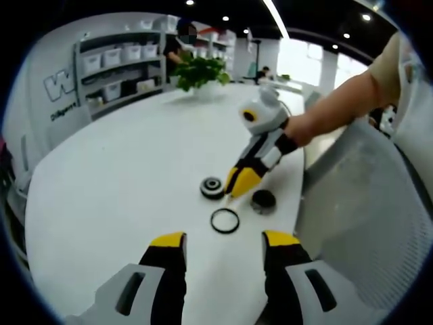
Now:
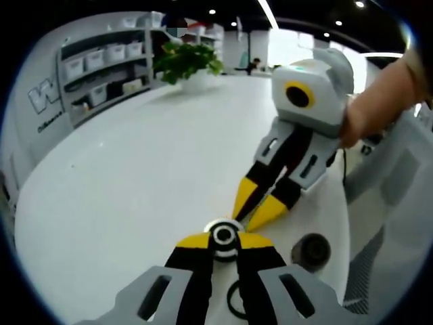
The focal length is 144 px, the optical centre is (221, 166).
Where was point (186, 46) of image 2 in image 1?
[199, 59]
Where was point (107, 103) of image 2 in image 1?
[121, 99]
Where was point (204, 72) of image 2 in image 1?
[214, 82]
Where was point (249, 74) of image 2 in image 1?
[256, 83]
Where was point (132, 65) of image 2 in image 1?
[146, 65]
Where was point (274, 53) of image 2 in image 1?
[283, 63]
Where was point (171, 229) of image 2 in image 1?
[184, 183]
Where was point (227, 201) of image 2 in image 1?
[218, 172]
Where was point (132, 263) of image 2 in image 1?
[157, 200]
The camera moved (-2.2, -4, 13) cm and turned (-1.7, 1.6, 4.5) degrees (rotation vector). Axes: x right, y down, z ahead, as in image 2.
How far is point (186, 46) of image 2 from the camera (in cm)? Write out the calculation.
In image 1: (199, 59)
Lens distortion: too large to triangulate
Depth ≈ 49.7 cm
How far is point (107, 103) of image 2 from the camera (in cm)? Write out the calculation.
In image 1: (121, 99)
Lens distortion: too large to triangulate
Depth ≈ 135.1 cm
